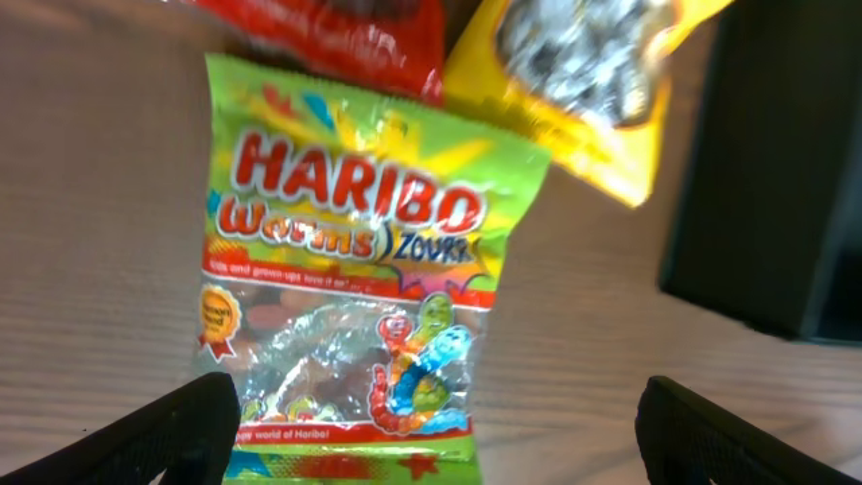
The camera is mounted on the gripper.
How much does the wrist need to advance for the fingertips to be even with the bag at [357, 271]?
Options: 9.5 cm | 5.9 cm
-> 9.5 cm
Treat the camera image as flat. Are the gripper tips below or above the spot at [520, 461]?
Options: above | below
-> above
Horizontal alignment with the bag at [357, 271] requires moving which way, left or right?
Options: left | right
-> left
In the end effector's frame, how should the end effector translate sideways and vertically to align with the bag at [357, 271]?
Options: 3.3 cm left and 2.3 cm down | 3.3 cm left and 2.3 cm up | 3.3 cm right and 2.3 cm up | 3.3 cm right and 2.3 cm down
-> 3.3 cm left and 2.3 cm down
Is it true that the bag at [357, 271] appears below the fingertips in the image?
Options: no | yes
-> no
